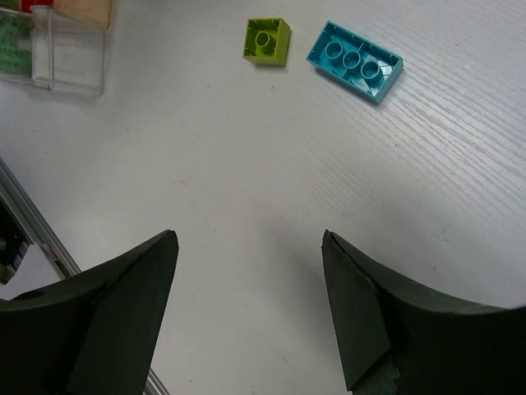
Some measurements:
Please say distance from gripper finger tip until the long cyan brick at [355, 60].
Options: 1.7 in | 3.4 in | 6.9 in
6.9 in
